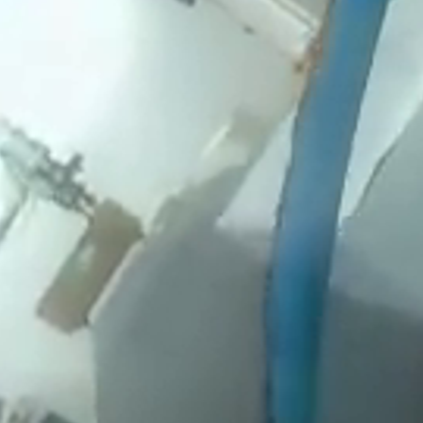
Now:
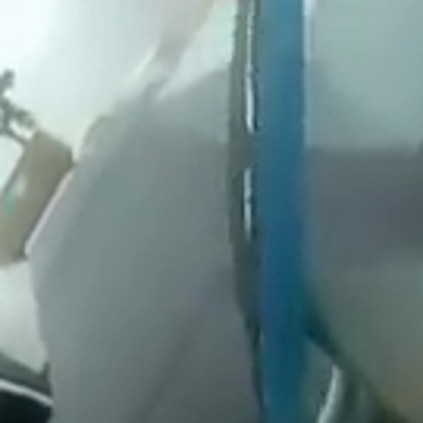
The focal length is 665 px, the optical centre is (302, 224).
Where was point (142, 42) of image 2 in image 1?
[215, 118]
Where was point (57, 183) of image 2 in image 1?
[124, 253]
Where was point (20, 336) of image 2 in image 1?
[77, 402]
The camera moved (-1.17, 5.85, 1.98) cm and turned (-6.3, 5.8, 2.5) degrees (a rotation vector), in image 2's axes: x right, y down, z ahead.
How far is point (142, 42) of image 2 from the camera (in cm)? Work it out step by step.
Same point in image 1: (215, 118)
Lens distortion: too large to triangulate
Depth by eye ≈ 465.3 cm
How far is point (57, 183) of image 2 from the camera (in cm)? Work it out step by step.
Same point in image 1: (124, 253)
Lens distortion: too large to triangulate
Depth by eye ≈ 404.0 cm
